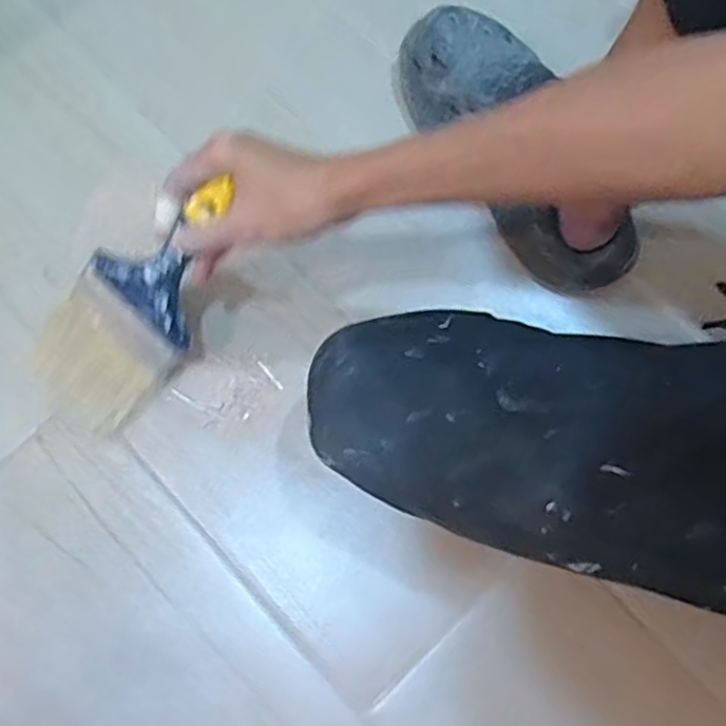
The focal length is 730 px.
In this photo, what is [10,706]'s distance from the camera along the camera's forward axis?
546 mm

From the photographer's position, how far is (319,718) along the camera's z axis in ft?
1.792

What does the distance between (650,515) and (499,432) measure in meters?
0.096

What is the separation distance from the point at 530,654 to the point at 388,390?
10.09 inches

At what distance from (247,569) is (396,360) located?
0.224 metres

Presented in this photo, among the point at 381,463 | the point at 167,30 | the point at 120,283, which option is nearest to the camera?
the point at 381,463

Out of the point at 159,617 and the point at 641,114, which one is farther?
the point at 159,617

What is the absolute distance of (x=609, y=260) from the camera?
1.979 feet

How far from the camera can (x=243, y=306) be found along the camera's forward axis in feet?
2.042

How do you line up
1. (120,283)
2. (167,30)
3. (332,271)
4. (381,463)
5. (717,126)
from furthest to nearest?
(167,30) > (332,271) > (120,283) > (381,463) > (717,126)

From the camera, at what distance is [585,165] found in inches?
15.26

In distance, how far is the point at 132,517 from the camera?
582 mm

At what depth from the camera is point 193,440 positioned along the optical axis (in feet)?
1.944

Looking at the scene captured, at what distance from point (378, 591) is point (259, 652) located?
0.101 meters

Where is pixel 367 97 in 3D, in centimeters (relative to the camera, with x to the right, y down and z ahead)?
(0.4, -24.8, 68.6)

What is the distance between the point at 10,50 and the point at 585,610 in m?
0.709

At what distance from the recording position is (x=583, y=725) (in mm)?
552

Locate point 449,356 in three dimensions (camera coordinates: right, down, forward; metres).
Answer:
(0.055, -0.004, 0.465)

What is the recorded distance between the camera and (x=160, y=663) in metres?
0.554

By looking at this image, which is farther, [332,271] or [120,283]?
[332,271]

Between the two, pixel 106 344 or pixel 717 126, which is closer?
pixel 717 126

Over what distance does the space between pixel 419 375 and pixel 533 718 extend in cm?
29.2

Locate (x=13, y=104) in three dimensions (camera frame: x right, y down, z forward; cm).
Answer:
(-32.2, -23.8, 67.6)
